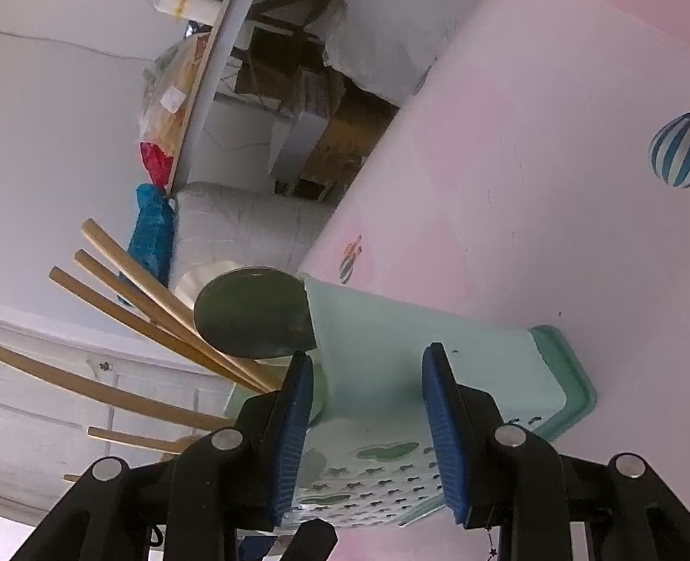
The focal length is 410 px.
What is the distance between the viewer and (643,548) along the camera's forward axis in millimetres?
43

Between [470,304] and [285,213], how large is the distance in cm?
86.8

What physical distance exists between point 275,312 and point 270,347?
0.012m

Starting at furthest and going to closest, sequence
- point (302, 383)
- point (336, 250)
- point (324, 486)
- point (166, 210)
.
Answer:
point (166, 210)
point (336, 250)
point (324, 486)
point (302, 383)

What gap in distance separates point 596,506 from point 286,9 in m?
2.062

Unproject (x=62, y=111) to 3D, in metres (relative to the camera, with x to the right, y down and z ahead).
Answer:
(-1.540, -0.884, 1.690)

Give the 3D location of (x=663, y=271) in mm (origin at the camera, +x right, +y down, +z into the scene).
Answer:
(147, -2, 148)

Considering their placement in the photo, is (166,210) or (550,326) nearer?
(550,326)

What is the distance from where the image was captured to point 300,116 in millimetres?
1177

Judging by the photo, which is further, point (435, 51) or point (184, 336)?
point (435, 51)

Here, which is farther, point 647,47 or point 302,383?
point 647,47

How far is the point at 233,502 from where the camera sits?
67 mm

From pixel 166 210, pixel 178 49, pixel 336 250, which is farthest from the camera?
pixel 166 210

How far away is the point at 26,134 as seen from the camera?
154.5 cm

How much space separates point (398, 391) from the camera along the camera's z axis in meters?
0.120

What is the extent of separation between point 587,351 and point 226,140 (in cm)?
175.2

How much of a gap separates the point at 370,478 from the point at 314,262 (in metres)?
0.404

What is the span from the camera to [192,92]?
2.772ft

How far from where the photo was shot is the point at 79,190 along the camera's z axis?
1.605 m

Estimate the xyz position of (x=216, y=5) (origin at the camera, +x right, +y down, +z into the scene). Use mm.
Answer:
(-307, -629, 759)

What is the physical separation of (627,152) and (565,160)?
0.146ft

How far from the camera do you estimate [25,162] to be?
150.5cm

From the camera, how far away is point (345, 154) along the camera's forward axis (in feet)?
4.268
